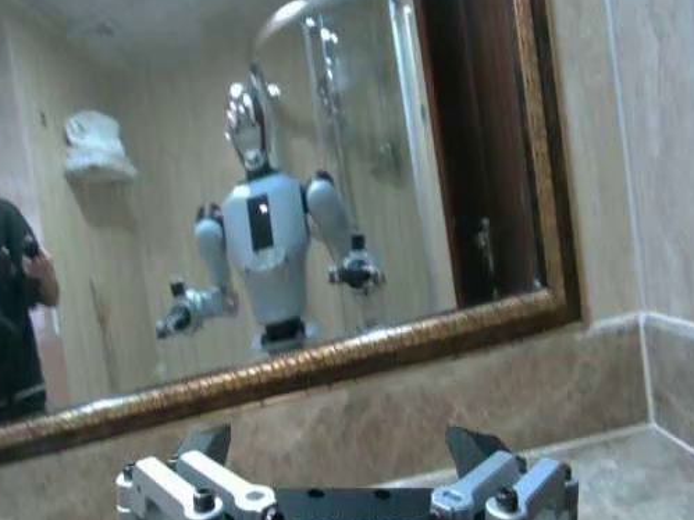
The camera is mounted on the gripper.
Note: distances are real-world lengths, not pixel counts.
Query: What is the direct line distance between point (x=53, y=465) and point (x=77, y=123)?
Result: 219.0 cm
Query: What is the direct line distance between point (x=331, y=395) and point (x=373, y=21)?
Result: 217.9 cm
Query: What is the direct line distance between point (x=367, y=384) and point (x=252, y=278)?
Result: 77.0 cm
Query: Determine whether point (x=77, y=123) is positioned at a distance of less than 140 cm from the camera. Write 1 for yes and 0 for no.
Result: 0
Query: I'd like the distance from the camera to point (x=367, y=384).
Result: 66.7 cm
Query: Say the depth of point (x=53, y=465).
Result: 68.2 cm
